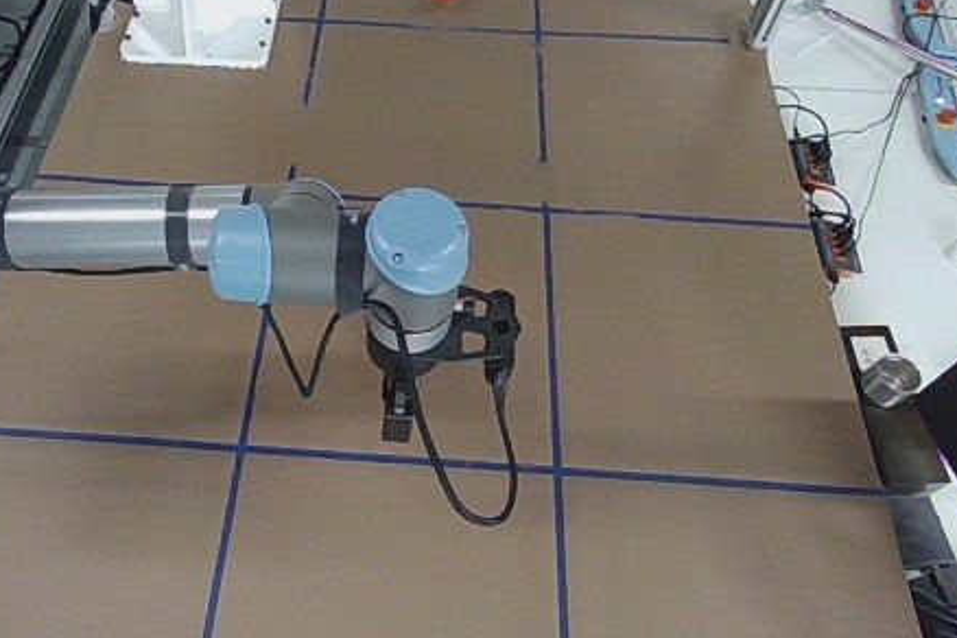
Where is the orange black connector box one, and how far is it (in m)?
(811, 154), 1.385 m
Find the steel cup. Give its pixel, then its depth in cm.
(890, 381), 108.9 cm
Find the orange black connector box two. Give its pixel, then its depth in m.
(833, 230), 1.295 m
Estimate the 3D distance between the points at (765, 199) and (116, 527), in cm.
103.3
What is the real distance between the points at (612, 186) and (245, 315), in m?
0.598
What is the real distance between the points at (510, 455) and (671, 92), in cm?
71.9
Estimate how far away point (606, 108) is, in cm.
136.3
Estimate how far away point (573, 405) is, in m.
1.057
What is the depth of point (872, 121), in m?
1.489
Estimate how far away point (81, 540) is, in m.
0.961
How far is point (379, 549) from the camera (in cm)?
95.5
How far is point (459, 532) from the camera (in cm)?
96.4
